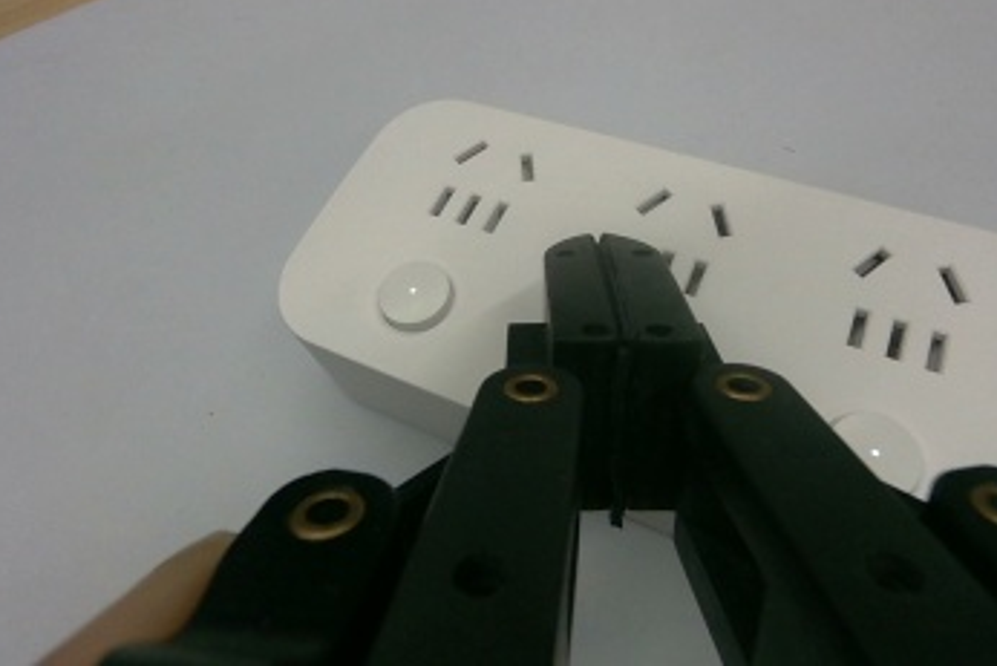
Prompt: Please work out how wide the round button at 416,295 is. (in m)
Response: 0.015 metres

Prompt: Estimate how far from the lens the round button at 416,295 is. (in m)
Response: 0.124 metres

